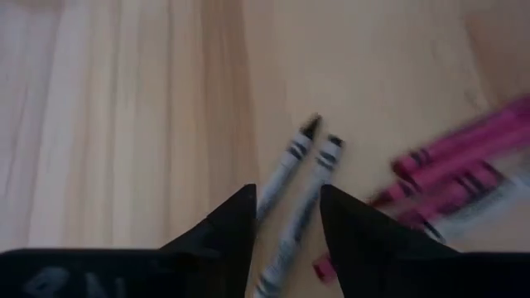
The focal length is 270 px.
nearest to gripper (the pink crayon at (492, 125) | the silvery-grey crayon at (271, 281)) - The silvery-grey crayon.
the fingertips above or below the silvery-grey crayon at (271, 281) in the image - Above.
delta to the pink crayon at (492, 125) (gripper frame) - 8.2 cm to the right, 2.8 cm up, 0.9 cm forward.
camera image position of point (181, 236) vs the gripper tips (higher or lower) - Lower.
